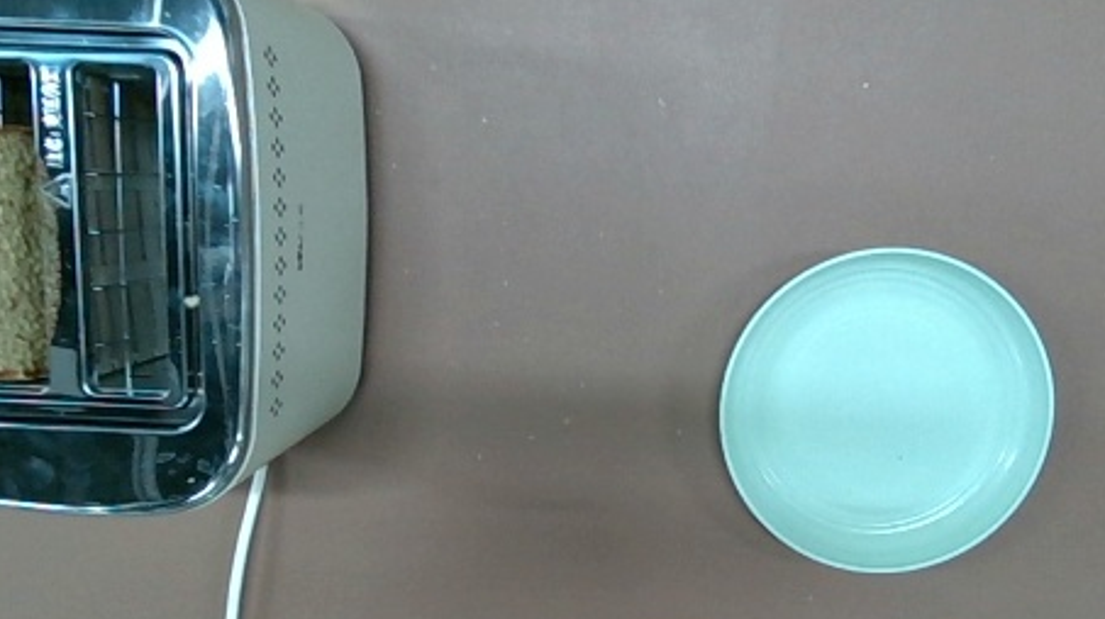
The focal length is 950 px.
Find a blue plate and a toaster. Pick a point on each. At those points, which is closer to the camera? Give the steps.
Blue plate: at (889, 383), depth: about 57.6 cm
Toaster: at (189, 103), depth: about 38.3 cm
Depths: 38.3 < 57.6
Closer: toaster
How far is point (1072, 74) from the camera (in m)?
0.55
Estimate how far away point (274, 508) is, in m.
0.60
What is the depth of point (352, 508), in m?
0.60
